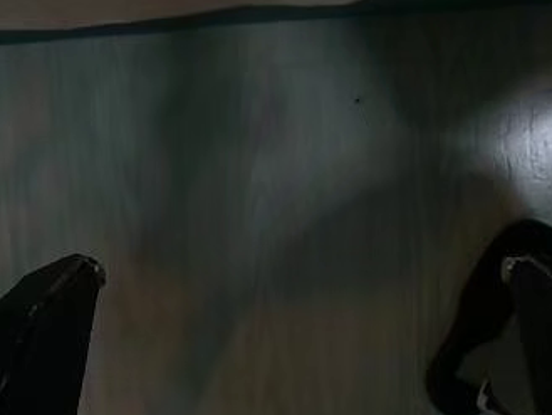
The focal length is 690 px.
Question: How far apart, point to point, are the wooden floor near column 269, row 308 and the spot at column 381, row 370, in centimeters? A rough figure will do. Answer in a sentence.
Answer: Taking depth into account, the wooden floor near column 269, row 308 and the spot at column 381, row 370 are 12 centimeters apart.

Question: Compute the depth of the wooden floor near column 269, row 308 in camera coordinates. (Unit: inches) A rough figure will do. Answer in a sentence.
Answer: From where the picture was taken, the wooden floor near column 269, row 308 is about 26 inches away.

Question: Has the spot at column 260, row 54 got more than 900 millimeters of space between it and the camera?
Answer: no

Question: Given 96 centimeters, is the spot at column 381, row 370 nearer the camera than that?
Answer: yes

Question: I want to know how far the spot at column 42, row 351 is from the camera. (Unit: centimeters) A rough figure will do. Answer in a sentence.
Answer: The camera is separated from the spot at column 42, row 351 by 8 centimeters.

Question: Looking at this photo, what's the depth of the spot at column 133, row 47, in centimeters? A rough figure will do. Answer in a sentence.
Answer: In camera coordinates, the spot at column 133, row 47 has a depth of 65 centimeters.

